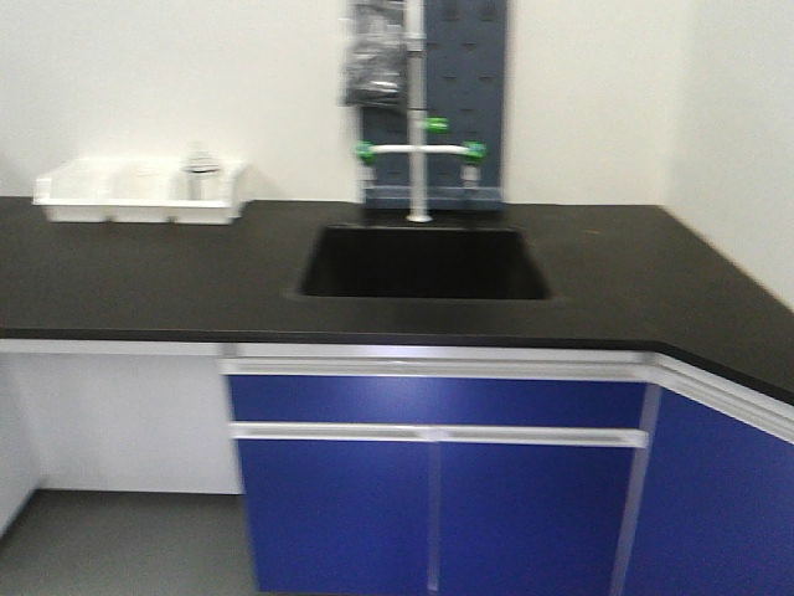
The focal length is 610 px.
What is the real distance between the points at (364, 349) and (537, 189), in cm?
83.9
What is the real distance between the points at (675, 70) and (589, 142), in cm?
26.3
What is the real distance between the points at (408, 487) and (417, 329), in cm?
37.8
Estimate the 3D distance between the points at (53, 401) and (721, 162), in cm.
171.0
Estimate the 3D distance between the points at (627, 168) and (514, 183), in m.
0.31
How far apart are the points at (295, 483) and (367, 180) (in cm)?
83.2
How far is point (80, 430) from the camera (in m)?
1.63
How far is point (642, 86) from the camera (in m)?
1.60
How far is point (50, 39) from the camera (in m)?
1.57
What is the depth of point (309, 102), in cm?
162.4
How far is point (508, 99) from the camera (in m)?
1.62
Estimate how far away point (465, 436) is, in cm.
120.2
